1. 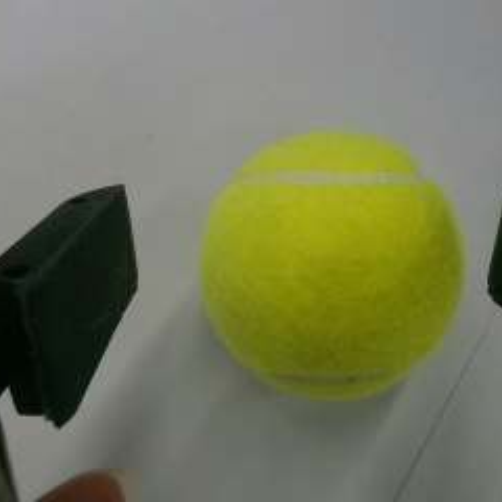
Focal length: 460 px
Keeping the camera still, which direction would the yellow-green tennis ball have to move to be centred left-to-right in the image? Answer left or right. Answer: Left.
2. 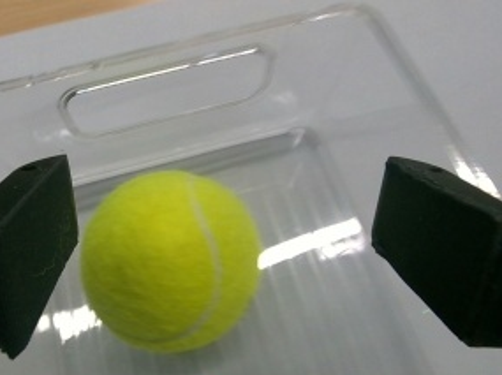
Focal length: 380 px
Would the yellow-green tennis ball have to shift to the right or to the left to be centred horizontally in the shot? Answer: Right.
